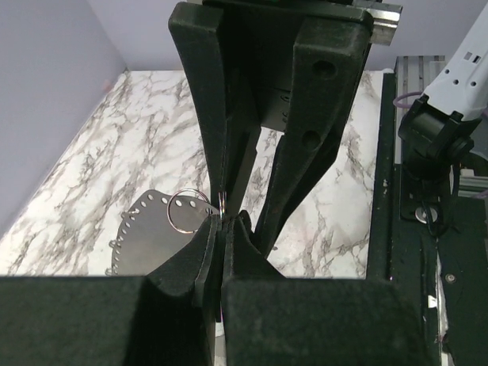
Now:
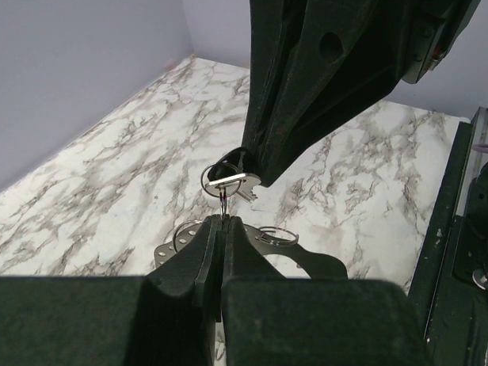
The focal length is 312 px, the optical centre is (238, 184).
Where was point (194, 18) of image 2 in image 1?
[117, 34]
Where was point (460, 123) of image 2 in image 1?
[384, 74]
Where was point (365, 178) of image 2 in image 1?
hidden
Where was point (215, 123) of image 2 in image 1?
[168, 135]
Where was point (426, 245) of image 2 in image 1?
[376, 198]
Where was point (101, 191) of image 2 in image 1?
[81, 231]
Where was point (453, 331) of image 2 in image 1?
[409, 265]
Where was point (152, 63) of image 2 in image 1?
[90, 90]
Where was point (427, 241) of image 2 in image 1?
[376, 193]
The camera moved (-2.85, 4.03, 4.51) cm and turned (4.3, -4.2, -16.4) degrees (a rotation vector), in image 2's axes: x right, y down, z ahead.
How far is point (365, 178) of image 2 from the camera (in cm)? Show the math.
Same point in image 1: hidden, so can't triangulate
Estimated depth: about 53.9 cm
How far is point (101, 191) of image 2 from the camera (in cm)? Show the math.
Same point in image 1: (81, 231)
Lens distortion: small
Corrected for the turn = (81, 231) rotated by (-4.3, 4.2, 16.4) degrees = (97, 211)
Parallax in y = 211 - 191 = 20 px
Pixels from centre = 211 - 184 = 27 px
Depth = (focal length * move down - pixels from centre * move ahead) / parallax = (312 * 4.03 - 27 * 4.51) / 20 = (1257.36 - 121.77) / 20 = 1135.59 / 20 = 56.8 cm
